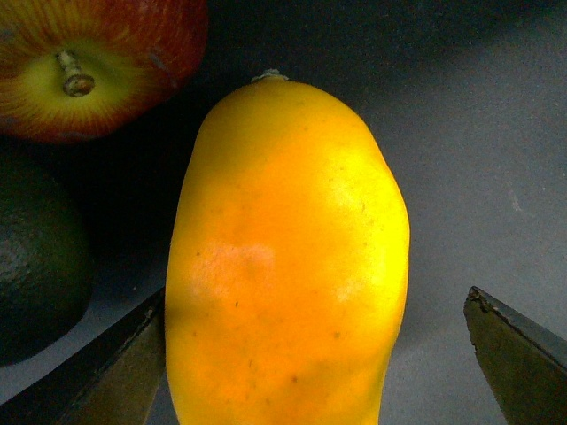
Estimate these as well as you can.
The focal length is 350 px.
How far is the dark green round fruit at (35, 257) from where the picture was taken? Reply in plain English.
About 8.7cm from the camera.

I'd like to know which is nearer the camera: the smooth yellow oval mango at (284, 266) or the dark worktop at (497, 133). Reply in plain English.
That would be the smooth yellow oval mango.

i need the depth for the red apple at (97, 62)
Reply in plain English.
Its depth is about 8.1cm.

